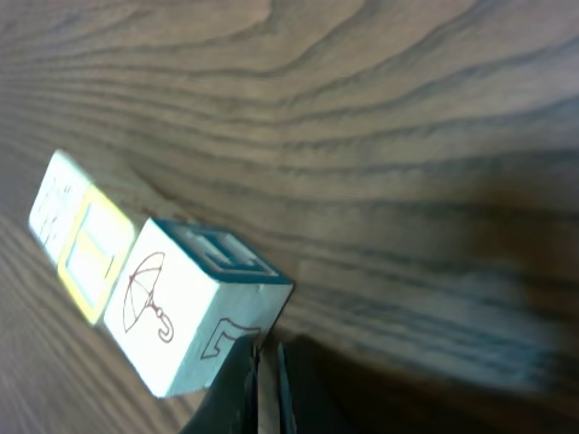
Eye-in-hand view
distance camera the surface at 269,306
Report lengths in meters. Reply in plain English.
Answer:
The surface at 269,306 has a depth from the camera of 0.097m.
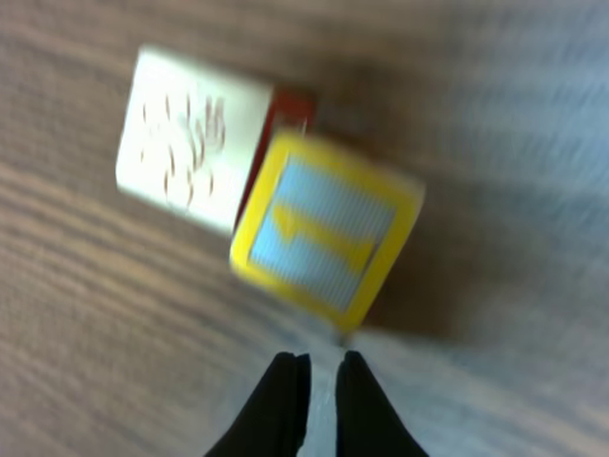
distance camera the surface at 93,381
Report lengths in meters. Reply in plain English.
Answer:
The surface at 93,381 has a depth from the camera of 0.143m.
